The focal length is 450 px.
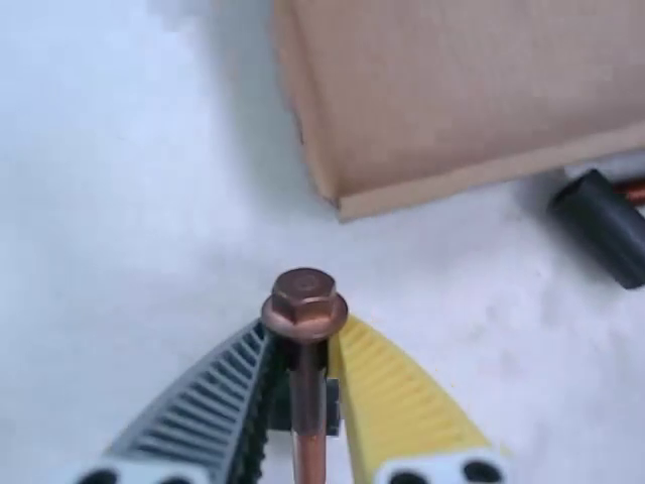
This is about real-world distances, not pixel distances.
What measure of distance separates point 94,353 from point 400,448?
154mm

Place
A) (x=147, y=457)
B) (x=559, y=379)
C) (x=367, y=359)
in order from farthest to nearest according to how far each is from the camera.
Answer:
(x=559, y=379)
(x=367, y=359)
(x=147, y=457)

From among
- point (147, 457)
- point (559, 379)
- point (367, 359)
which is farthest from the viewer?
point (559, 379)

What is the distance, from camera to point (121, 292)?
19.0 cm

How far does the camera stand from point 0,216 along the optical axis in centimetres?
20.1

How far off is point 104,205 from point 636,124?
0.205 m

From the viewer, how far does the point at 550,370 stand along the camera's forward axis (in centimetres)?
16.3

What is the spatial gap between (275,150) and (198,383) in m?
0.107

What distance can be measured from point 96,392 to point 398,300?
0.429 ft

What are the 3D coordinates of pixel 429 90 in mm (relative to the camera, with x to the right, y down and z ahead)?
(40, -57, 171)

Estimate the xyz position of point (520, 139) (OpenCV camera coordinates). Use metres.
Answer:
(0.072, -0.038, 0.166)

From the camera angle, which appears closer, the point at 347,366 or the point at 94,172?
the point at 347,366

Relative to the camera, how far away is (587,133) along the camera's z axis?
16.2 cm

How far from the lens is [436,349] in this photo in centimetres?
17.0

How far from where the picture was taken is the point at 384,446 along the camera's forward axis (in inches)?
3.32

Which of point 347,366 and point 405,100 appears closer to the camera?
point 347,366

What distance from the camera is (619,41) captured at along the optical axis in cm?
16.2

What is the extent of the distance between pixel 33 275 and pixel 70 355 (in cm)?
3.8

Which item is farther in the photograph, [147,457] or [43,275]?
[43,275]

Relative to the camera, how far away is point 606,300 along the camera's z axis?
0.530ft

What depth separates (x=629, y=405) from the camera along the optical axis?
0.159m

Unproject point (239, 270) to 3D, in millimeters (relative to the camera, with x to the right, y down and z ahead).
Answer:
(-33, 11, 183)

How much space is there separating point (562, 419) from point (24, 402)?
216mm
